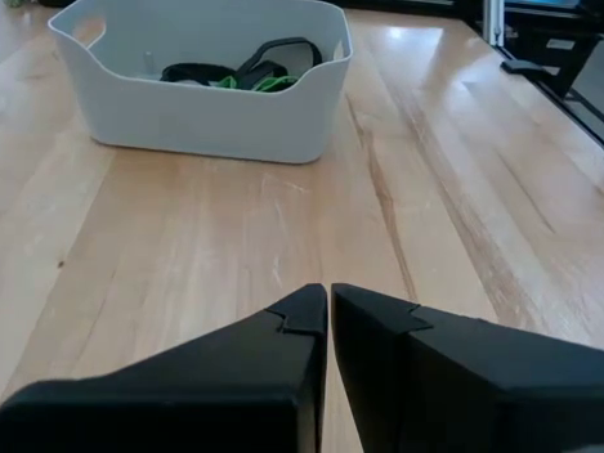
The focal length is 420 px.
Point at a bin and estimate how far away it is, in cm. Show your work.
Position in the image: (206, 119)
Edges: (61, 56), (342, 86)
Apparent span = sqrt((342 - 61)^2 + (86 - 56)^2) = 283 px
Real span ≈ 18.1 cm
Distance = focal length * real span / apparent span = 420 * 18.1 / 283 = 26.9 cm
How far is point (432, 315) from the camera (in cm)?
7.4
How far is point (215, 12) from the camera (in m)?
0.358
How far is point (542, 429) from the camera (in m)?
0.041
